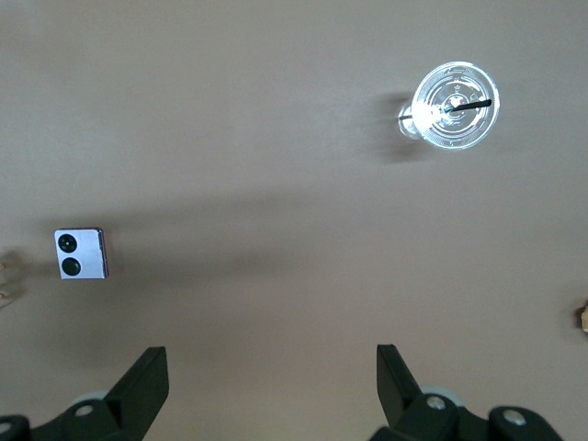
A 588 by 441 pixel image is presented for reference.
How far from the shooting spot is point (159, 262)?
1.943 feet

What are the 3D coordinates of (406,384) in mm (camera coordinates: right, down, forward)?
(36, 54, 116)

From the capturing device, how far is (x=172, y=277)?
0.596 metres

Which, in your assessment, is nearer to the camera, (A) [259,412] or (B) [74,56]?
(B) [74,56]

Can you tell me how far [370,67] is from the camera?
522 millimetres

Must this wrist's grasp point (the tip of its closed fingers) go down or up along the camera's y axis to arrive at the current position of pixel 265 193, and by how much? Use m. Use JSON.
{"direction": "up", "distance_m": 0.105}

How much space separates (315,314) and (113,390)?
0.503m

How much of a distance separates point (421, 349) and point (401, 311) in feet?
0.256

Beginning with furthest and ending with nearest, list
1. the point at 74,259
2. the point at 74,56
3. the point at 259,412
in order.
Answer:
the point at 259,412
the point at 74,259
the point at 74,56

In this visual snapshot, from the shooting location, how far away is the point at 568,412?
0.616 meters

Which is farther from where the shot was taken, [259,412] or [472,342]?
[259,412]

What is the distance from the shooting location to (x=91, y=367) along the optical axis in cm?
63.5

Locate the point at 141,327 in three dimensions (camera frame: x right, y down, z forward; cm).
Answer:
(-26.9, 18.4, 61.6)

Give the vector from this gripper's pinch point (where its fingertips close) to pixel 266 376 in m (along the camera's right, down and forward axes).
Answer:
(-0.041, 0.213, 0.461)

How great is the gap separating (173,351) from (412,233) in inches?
17.96

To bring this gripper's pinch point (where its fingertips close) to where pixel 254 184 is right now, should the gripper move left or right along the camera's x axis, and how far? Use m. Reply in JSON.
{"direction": "left", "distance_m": 0.054}

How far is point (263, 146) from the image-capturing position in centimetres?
55.0

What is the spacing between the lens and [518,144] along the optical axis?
21.06 inches

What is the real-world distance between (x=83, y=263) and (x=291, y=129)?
40.4cm

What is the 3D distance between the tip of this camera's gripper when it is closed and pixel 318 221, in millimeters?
412

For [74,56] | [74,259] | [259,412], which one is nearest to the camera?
[74,56]

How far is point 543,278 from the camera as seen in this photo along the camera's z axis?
0.573 m

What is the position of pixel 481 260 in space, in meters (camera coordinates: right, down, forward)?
(0.300, 0.062, 0.571)

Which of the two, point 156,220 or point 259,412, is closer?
point 156,220

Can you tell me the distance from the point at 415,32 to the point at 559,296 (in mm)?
478

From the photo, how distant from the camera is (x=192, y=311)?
60.7cm

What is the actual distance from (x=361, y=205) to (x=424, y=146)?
0.130 m
